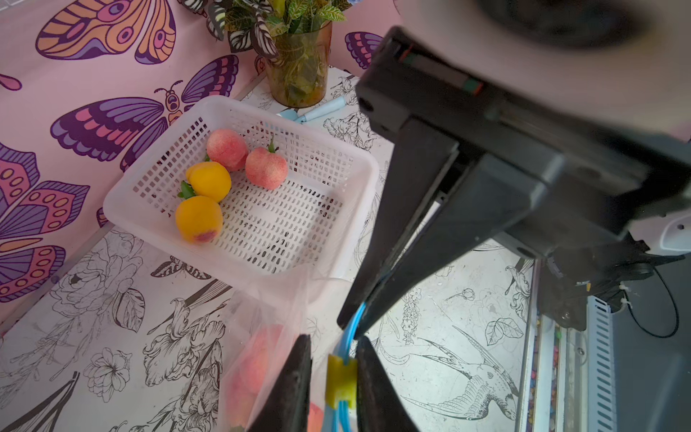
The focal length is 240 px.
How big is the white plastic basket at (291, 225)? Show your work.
Actual size: about 35.3 cm
Opposite edges: (140, 156), (357, 239)
Size in the image = sqrt((357 - 140)^2 + (239 - 156)^2) = 232 px
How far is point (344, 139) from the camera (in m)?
0.562
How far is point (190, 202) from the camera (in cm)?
38.1
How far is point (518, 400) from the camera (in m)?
0.354
